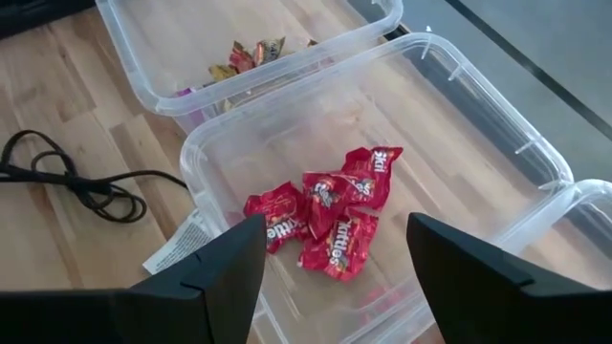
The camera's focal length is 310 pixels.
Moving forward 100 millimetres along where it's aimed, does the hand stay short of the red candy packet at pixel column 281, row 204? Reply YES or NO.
YES
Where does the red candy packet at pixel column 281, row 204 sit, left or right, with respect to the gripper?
left
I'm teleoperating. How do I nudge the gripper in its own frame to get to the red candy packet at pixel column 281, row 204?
left 44 millimetres; down 95 millimetres; forward 210 millimetres
